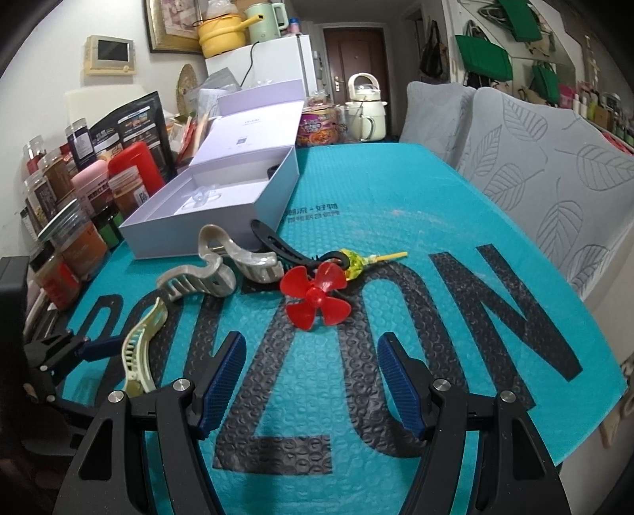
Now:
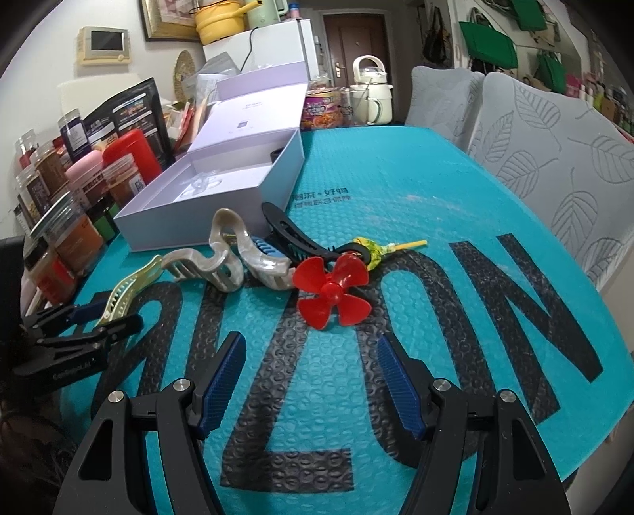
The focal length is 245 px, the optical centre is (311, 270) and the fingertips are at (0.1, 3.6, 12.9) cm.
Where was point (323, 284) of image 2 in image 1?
[308, 290]
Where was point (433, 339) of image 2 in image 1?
[407, 340]
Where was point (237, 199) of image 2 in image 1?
[234, 214]
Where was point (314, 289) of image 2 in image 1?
[300, 295]
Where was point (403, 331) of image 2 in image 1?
[379, 333]
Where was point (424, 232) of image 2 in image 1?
[406, 244]
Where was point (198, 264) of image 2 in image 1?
[196, 273]
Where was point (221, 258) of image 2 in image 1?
[216, 265]
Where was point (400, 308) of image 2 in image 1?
[379, 312]
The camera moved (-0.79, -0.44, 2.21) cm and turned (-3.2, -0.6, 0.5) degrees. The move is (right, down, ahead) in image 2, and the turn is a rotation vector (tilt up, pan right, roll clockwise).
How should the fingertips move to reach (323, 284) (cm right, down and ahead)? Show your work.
Match in image 1: (308, 290)
Lens distortion: small
Corrected for the turn = (308, 290) rotated by (3.2, 0.6, -0.5) degrees = (311, 276)
Shift in x = 311 - 323 = -12 px
Pixels from centre = 311 - 311 = 0 px
Depth = (focal length * move right - pixels from centre * move ahead) / shift = (245 * (-0.79) - 0 * 2.21) / (-12) = (-193.55 - 0) / (-12) = -193.55 / (-12) = 16.1 cm
Right of the camera = (x - centre x) * depth / focal length = (323 - 311) * 16.1 / 245 = 0.8 cm
Down from the camera = (y - centre y) * depth / focal length = (284 - 270) * 16.1 / 245 = 0.9 cm
From the fingertips = (right, down, depth) - fingertips = (0.8, 0.9, 16.1) - (0.1, 3.6, 12.9) = (0.7, -2.7, 3.2) cm
Would the fingertips close on that exact spot? no
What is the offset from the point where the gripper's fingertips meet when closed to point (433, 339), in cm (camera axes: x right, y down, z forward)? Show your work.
Match in image 1: (407, 340)
Lens distortion: too large to triangulate
Depth by eye ≈ 14.1 cm
Right of the camera ≈ 7.9 cm
Down from the camera ≈ 4.5 cm
From the fingertips = (right, down, depth) - fingertips = (7.9, 4.5, 14.1) - (0.1, 3.6, 12.9) = (7.8, 0.9, 1.2) cm
Would the fingertips close on that exact spot? no
